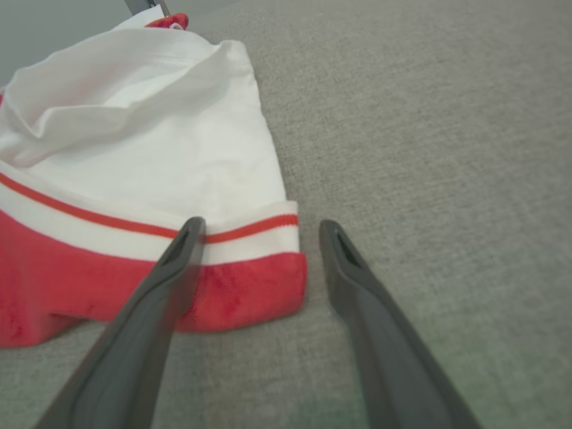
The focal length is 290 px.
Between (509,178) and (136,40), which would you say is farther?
(136,40)

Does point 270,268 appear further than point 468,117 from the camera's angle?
No

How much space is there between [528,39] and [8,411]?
270mm

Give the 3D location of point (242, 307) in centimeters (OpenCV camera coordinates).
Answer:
(-1.4, 3.0, 9.3)

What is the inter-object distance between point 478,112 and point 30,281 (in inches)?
7.65

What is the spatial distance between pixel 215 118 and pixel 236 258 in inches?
3.16

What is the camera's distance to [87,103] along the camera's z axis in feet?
0.518

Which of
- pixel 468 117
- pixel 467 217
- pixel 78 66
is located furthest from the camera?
pixel 78 66

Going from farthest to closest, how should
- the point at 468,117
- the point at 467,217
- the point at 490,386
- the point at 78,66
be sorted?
the point at 78,66, the point at 468,117, the point at 467,217, the point at 490,386

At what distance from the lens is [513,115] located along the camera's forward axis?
119 mm

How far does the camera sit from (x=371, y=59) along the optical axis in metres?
0.156

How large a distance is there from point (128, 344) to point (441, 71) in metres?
0.166

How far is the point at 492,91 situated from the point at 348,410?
138 millimetres

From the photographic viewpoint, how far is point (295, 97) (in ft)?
0.484

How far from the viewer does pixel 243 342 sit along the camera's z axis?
0.294 ft

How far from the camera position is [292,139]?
0.131 metres

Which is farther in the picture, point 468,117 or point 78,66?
point 78,66

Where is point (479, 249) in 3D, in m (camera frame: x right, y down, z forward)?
(0.060, 0.011, 0.093)

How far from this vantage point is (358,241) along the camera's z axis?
100mm

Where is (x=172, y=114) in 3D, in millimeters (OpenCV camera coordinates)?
(-59, -52, 147)

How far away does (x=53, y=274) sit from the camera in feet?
0.348

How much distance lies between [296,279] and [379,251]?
0.095ft

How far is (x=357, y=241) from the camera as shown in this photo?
10.0cm
